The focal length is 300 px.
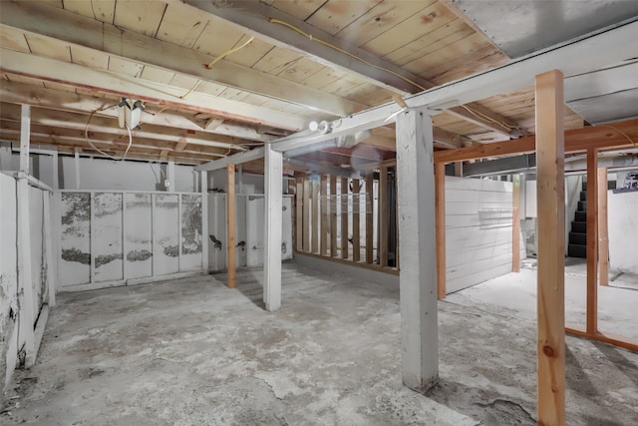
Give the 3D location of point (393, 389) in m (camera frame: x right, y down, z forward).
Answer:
(0.47, 1.11, 1.90)

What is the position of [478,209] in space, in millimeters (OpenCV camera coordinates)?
(2398, -60, 4535)

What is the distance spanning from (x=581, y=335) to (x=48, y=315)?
5195 mm

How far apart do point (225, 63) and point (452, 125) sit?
2335 mm

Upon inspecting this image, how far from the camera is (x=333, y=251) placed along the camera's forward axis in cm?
562

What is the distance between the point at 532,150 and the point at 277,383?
3.02 m

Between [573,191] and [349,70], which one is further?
[573,191]

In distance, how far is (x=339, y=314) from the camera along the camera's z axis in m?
3.25

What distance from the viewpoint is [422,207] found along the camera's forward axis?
1.88m

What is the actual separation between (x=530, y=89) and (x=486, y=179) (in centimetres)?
294

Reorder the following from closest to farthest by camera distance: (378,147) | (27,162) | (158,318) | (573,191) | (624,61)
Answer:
(624,61) < (27,162) < (158,318) < (378,147) < (573,191)

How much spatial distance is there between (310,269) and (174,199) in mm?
2671

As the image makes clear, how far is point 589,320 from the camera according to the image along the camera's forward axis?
2615 mm

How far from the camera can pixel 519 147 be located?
2910 millimetres

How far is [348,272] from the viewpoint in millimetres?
5203

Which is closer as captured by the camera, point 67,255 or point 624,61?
point 624,61

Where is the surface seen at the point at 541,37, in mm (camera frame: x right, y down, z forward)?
(931, -733, 1265)

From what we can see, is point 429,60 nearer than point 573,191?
Yes

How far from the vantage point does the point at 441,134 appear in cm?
337

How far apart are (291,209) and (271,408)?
4.94 meters

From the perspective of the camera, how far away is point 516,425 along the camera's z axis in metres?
1.58

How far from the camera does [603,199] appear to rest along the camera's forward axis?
442 centimetres

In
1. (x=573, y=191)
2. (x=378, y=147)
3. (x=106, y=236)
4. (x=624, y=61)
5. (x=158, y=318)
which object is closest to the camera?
(x=624, y=61)
